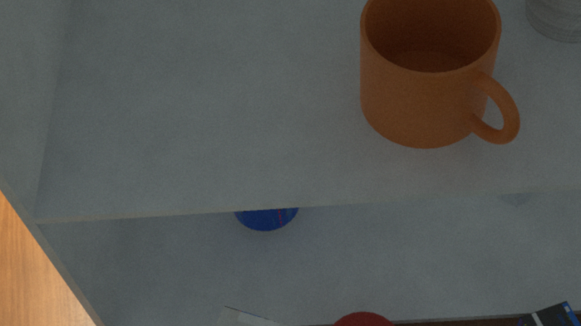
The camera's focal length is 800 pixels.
- What's the depth to the mug at (432, 42)? Measure in millimetres.
- 578 millimetres
- How much depth separates the spot at pixel (526, 51) from the spot at pixel (169, 258)? Measure in millimetres.
- 165 millimetres
- The spot at pixel (150, 247) is how far from the camera? Measure in millimetres.
- 757 millimetres
- what depth is the spot at pixel (436, 310) at
Measure in millimetres.
- 702 millimetres
- What's the distance to the spot at pixel (520, 221) from the camera position? Measure in millimetres.
- 744 millimetres
